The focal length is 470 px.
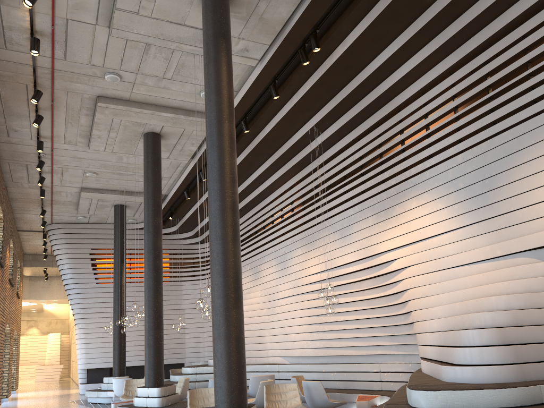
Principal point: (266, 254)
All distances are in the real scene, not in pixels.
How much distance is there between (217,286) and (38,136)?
713 cm

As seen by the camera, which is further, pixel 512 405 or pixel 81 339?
pixel 81 339

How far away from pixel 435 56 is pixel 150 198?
5968 millimetres

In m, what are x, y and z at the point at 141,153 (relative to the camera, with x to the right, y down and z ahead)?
(-2.96, -2.40, 11.10)

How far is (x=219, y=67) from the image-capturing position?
5.91 metres

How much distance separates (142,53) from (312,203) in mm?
4847

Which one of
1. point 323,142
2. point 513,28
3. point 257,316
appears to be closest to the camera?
point 513,28

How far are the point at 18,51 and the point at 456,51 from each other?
21.9 feet

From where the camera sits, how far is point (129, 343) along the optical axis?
1711cm

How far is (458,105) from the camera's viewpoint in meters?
6.90

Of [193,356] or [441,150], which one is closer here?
[441,150]

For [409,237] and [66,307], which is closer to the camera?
[409,237]

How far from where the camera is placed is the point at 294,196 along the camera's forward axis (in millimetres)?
11533

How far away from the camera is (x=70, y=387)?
21.2 meters

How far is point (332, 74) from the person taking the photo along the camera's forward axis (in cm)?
783

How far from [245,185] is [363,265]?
4.97m

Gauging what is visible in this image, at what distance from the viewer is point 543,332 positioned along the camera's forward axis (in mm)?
4824

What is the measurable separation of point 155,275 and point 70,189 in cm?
592

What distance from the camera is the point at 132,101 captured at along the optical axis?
9.03 metres

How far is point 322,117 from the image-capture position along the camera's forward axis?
29.4ft

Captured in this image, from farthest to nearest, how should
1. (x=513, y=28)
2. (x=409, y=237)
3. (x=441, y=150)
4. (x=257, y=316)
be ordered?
(x=257, y=316)
(x=409, y=237)
(x=441, y=150)
(x=513, y=28)

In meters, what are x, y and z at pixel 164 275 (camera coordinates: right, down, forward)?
(-3.84, 0.80, 17.70)

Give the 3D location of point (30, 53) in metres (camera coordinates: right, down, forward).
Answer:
(-3.76, -3.20, 7.46)
